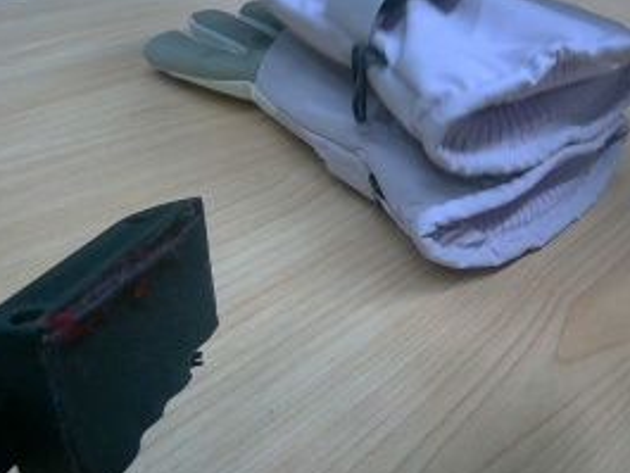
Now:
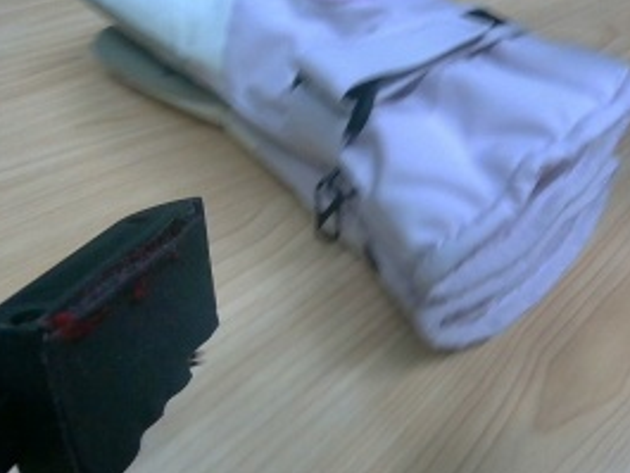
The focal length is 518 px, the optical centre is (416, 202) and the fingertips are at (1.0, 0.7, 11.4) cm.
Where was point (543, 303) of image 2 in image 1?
[559, 246]
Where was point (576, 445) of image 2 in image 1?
[599, 376]
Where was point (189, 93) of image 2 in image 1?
[225, 69]
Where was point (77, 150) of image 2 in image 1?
[127, 131]
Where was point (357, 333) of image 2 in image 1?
[374, 269]
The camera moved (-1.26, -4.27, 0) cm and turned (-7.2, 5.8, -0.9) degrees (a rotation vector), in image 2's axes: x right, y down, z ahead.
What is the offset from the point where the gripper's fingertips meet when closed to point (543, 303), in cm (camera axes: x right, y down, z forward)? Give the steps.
Match in image 1: (559, 246)
Lens distortion: small
Corrected for the turn = (559, 246) rotated by (7.2, -5.8, 0.9) degrees = (503, 182)
Parallax in y = 182 - 303 = -121 px
Pixels from centre = 182 - 202 = -20 px
Depth = (focal length × move down - pixels from centre × move ahead) / parallax = (518 × (-4.27) - (-20) × 0) / (-121) = (-2211.86 - 0) / (-121) = -2211.86 / (-121) = 18.3 cm
Right of the camera = (x - centre x) × depth / focal length = (543 - 416) × 18.3 / 518 = 4.5 cm
Down from the camera = (y - centre y) × depth / focal length = (303 - 202) × 18.3 / 518 = 3.6 cm
Offset = (right, down, depth) - fingertips = (4.5, 3.6, 18.3) - (1.0, 0.7, 11.4) = (3.5, 2.9, 6.9) cm
Would the fingertips close on that exact spot? no
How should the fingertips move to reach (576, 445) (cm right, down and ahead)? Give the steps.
Match in image 1: (599, 376)
Lens distortion: small
Corrected for the turn = (599, 376) rotated by (7.2, -5.8, 0.9) degrees = (535, 304)
Parallax in y = 304 - 445 = -141 px
Pixels from centre = 304 - 202 = 102 px
Depth = (focal length × move down - pixels from centre × move ahead) / parallax = (518 × (-4.27) - 102 × 0) / (-141) = (-2211.86 - 0) / (-141) = -2211.86 / (-141) = 15.7 cm
Right of the camera = (x - centre x) × depth / focal length = (576 - 416) × 15.7 / 518 = 4.8 cm
Down from the camera = (y - centre y) × depth / focal length = (445 - 202) × 15.7 / 518 = 7.4 cm
Offset = (right, down, depth) - fingertips = (4.8, 7.4, 15.7) - (1.0, 0.7, 11.4) = (3.8, 6.7, 4.3) cm
Would the fingertips close on that exact spot? no
